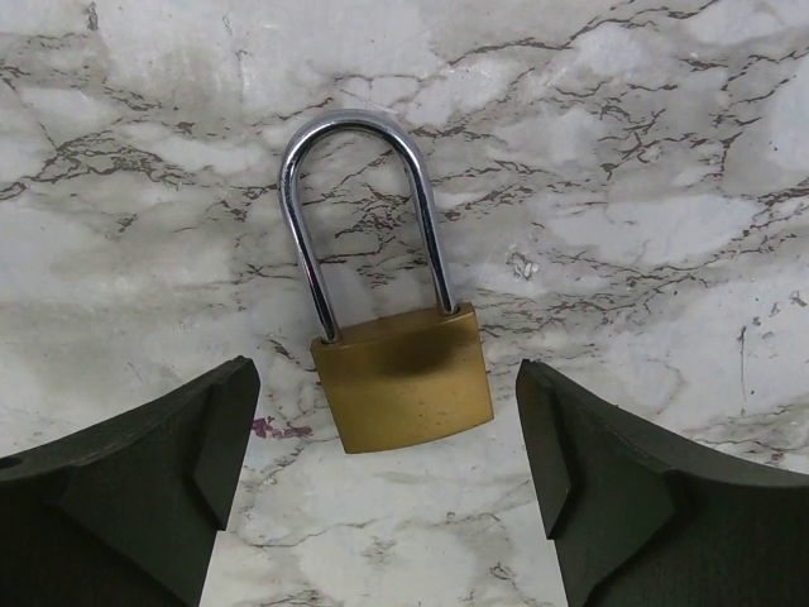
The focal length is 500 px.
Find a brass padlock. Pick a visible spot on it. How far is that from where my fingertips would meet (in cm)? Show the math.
Where the fingertips would meet: at (386, 372), depth ≈ 14.9 cm
Brass padlock: at (402, 376), depth ≈ 17.1 cm
Ahead = object depth - fingertip depth = 17.1 - 14.9 = 2.2 cm
Right of the fingertips ≈ 0.5 cm
Down from the fingertips ≈ 0.4 cm
Straight-line distance = sqrt(ahead^2 + right^2 + down^2) = sqrt(2.2^2 + 0.5^2 + 0.4^2) = 2.3 cm
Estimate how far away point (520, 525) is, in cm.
22.4
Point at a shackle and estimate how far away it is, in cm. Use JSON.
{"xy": [330, 123], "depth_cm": 14.9}
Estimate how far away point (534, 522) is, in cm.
22.5
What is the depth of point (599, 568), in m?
0.087
